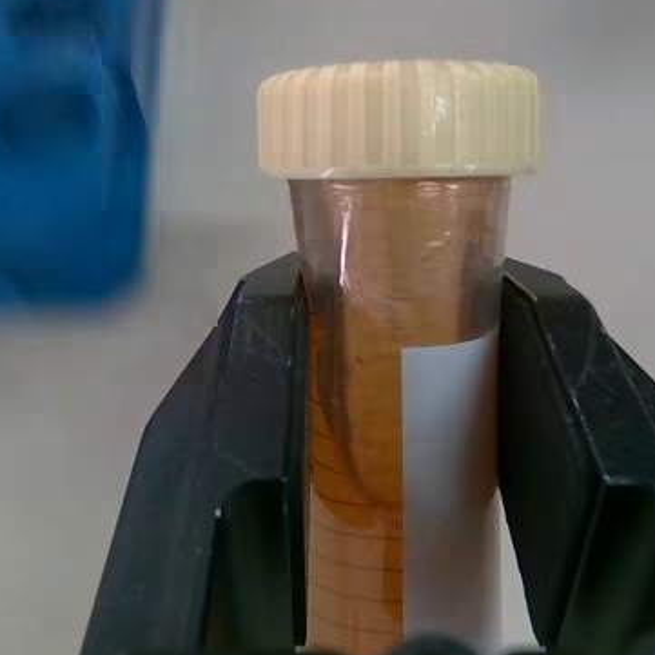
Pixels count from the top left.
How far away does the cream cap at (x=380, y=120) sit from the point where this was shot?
7.4 centimetres

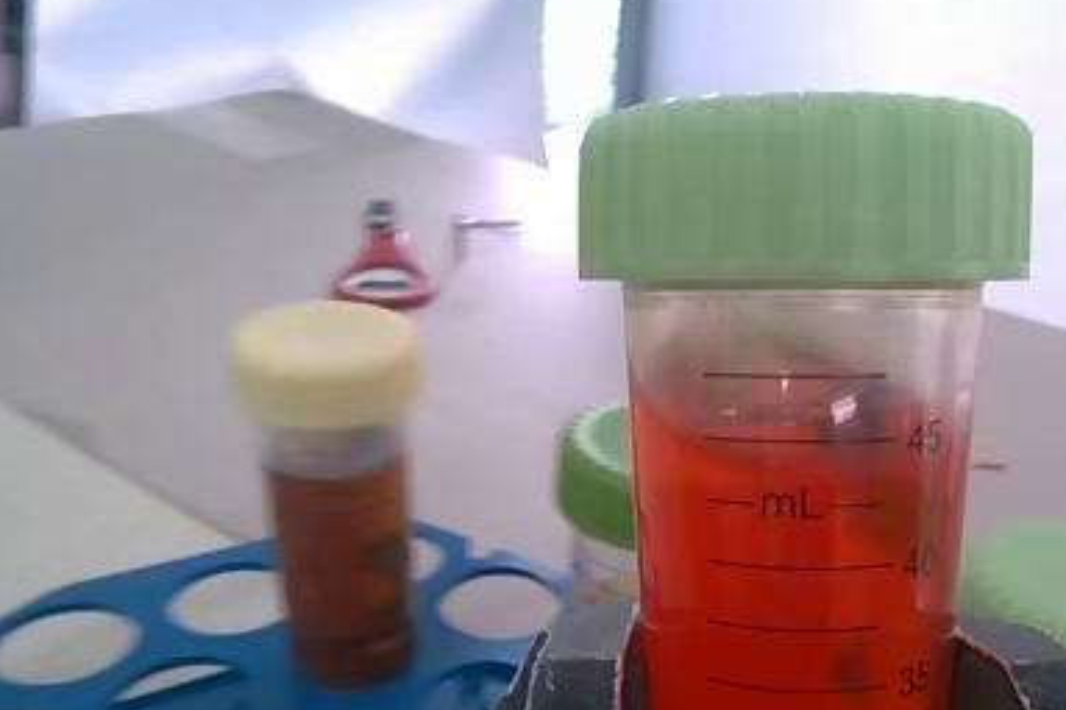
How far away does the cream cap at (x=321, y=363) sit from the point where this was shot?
19.4 centimetres

